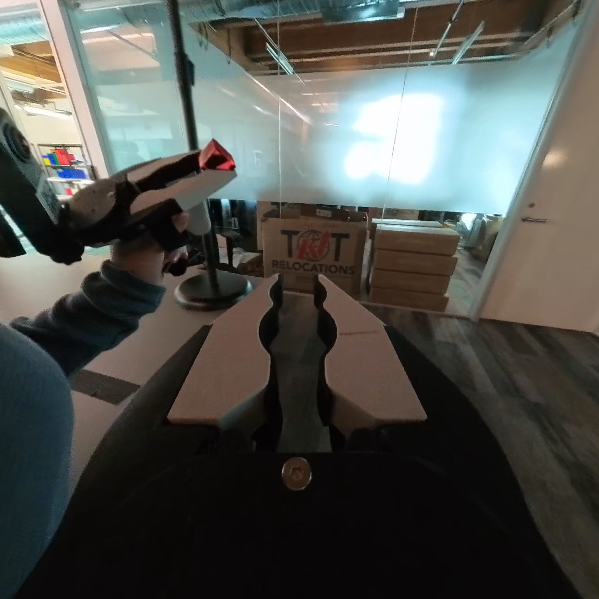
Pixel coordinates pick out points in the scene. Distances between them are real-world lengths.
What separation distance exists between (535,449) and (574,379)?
0.811m

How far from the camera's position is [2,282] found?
87.4 centimetres

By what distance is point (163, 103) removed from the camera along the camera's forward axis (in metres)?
2.240

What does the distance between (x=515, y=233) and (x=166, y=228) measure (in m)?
2.558

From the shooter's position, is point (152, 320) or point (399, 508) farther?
point (152, 320)

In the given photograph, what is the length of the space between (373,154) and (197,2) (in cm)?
226.8

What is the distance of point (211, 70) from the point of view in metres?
3.883

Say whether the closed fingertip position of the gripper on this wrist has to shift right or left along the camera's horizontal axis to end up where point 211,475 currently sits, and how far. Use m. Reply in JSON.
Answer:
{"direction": "left", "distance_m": 0.017}

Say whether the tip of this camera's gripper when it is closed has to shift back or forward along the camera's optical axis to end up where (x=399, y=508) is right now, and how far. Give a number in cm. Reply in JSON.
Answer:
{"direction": "back", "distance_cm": 10.8}

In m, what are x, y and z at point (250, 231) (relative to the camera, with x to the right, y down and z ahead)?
(-0.778, -1.098, 4.028)

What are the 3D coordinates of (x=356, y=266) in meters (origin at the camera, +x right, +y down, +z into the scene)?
(0.588, -0.338, 2.582)

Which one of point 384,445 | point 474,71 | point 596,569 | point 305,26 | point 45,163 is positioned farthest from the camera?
point 305,26

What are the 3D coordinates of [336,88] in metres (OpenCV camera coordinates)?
(0.275, -1.572, 1.870)

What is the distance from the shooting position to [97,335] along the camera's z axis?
0.923ft

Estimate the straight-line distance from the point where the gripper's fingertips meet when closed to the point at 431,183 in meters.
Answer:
2.298

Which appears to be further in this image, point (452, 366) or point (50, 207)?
point (452, 366)

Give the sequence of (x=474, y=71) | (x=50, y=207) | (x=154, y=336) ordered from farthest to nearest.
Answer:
(x=474, y=71), (x=154, y=336), (x=50, y=207)

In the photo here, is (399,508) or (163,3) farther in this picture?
(163,3)

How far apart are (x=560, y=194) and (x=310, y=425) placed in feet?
7.760

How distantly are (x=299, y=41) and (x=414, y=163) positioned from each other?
12.852 ft

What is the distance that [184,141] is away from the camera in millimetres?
2336

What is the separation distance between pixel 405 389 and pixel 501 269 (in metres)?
2.656

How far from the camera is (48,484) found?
163 millimetres

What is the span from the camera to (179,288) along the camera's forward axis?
0.790 m

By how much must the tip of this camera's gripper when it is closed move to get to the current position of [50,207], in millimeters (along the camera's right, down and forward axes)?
(-215, -66, 64)

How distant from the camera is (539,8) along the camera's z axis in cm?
346.4

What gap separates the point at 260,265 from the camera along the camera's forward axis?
10.991 ft
